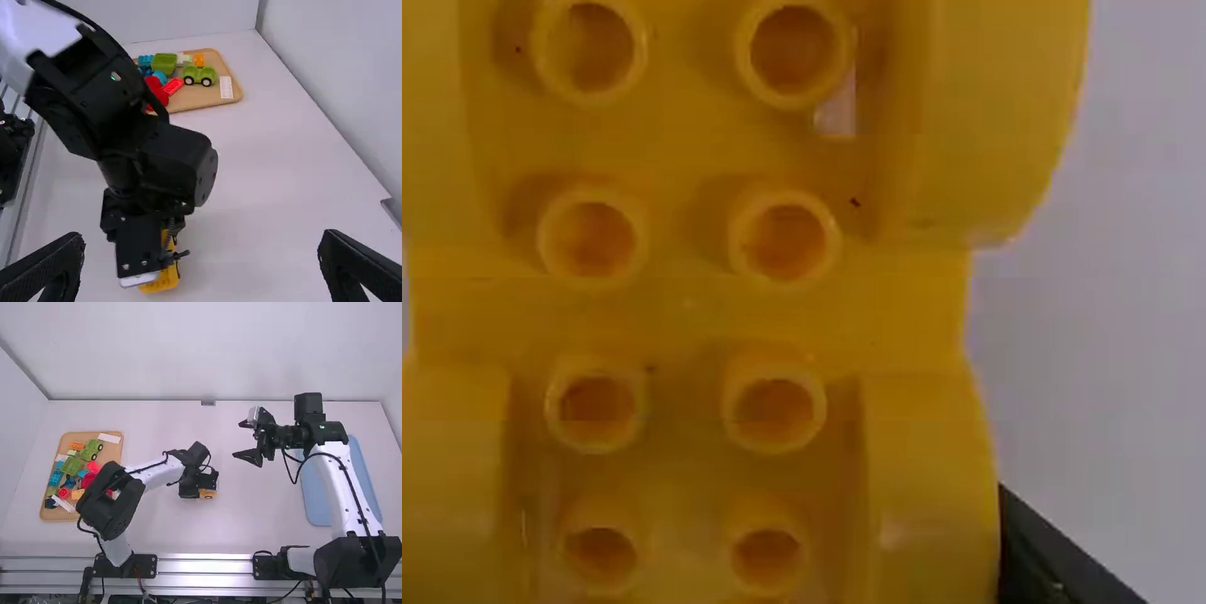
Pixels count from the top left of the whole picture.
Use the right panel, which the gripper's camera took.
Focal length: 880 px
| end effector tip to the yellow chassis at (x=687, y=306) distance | 3 cm. |
